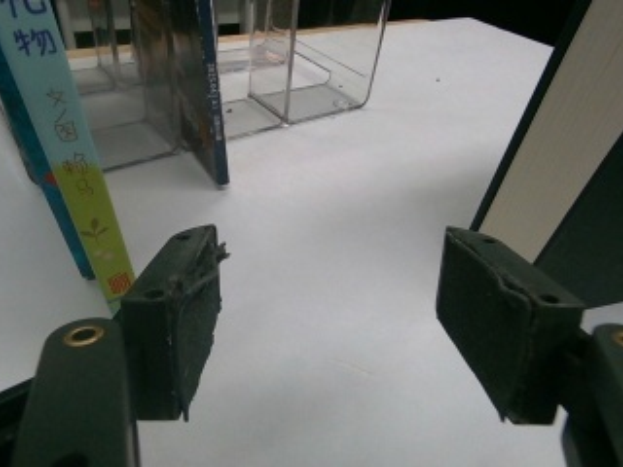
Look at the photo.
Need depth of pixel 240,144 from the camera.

About 269 mm.

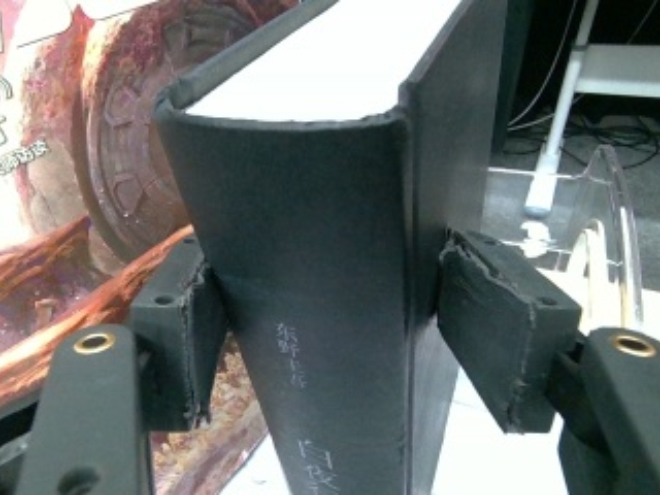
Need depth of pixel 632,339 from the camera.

About 70 mm.

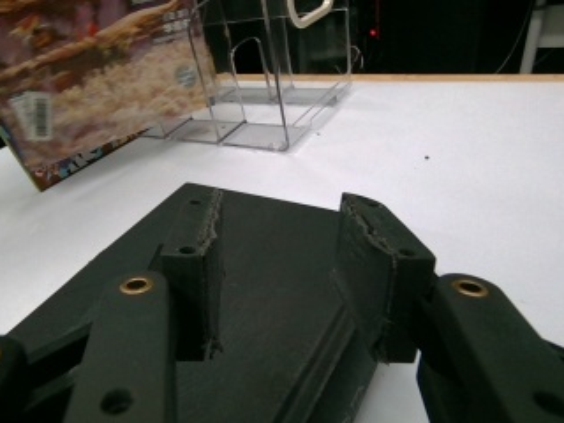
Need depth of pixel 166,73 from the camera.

About 371 mm.

